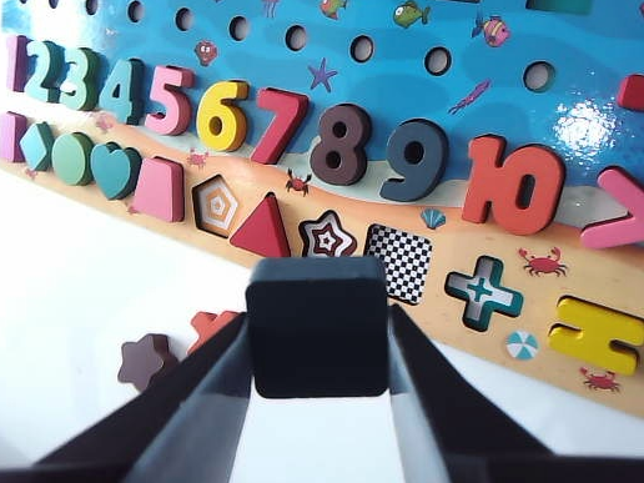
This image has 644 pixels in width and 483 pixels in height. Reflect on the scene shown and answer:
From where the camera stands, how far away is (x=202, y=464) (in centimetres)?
8.5

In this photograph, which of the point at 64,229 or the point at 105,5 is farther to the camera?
the point at 64,229

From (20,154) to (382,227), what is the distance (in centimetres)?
26.5

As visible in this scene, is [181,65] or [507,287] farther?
[181,65]

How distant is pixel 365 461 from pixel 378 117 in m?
0.167

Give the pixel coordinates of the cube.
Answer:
(317, 326)

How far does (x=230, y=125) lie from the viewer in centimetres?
30.1

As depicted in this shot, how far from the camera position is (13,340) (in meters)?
0.390

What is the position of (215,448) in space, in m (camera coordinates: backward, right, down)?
(-0.092, -0.017, 0.033)

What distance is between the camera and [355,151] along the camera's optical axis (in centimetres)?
27.1

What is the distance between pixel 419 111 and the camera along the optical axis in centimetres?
25.8

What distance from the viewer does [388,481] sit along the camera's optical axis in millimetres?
275

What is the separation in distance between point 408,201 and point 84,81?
8.52 inches

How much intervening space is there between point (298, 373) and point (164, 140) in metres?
0.248

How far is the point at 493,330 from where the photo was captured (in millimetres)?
255

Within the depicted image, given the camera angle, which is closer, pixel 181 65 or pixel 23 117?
pixel 181 65

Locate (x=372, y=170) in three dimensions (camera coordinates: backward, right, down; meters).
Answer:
(-0.275, 0.025, -0.035)

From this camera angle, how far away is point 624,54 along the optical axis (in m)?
0.213
